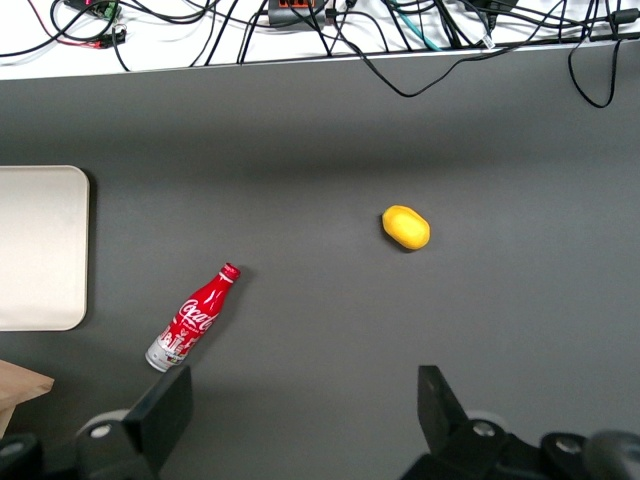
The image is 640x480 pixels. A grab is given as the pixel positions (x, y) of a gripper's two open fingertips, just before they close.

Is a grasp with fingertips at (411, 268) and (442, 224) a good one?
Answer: No

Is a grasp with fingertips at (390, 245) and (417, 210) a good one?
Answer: Yes

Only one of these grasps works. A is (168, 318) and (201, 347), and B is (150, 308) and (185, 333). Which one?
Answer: A

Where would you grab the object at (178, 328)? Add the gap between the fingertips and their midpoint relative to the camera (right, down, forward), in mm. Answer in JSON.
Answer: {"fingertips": [[180, 301], [216, 329]], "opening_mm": 72, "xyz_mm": [-200, 119, 609]}

